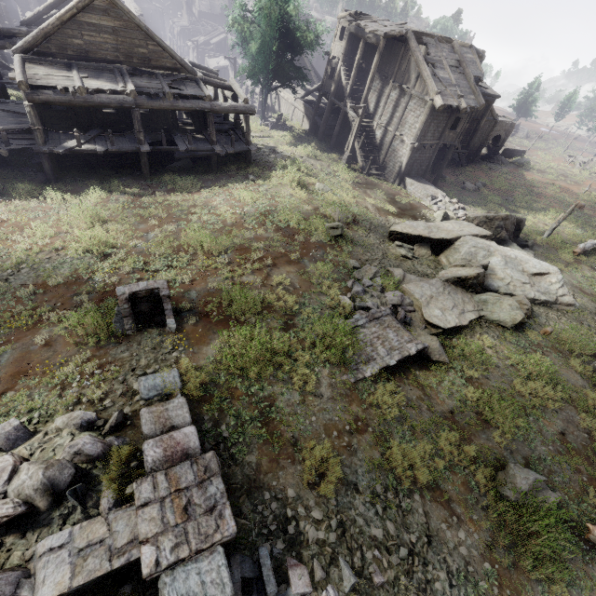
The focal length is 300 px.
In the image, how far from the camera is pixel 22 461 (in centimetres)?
504

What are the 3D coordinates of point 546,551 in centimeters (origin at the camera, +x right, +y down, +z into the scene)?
(537, 549, 645)

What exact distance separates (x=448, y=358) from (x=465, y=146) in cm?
3643

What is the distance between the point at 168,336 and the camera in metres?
8.51

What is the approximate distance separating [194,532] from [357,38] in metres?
36.1

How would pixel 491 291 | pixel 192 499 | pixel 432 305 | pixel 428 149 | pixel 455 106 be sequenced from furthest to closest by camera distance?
pixel 428 149
pixel 455 106
pixel 491 291
pixel 432 305
pixel 192 499

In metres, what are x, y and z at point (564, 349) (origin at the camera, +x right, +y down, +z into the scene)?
(10.95, 2.12, 12.23)

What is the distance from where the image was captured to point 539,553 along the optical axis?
6.45 metres

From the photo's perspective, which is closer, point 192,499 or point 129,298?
point 192,499

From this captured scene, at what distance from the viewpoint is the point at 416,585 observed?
18.2 feet

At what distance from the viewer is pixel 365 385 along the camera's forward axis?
8.77 meters

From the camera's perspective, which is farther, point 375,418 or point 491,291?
point 491,291

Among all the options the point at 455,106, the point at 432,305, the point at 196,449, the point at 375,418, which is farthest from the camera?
the point at 455,106

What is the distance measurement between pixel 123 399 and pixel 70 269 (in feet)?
22.2

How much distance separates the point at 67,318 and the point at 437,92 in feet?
84.4

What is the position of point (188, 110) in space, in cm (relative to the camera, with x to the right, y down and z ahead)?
(-639, -1095, 1739)

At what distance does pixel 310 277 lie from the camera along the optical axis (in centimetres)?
1201

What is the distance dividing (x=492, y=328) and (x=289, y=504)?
11.0 m

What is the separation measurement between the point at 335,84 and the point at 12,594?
33638mm

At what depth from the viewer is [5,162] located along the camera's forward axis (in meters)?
16.3

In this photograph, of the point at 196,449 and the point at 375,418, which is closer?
the point at 196,449

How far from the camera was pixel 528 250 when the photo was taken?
1995 centimetres

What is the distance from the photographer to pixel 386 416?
26.4ft
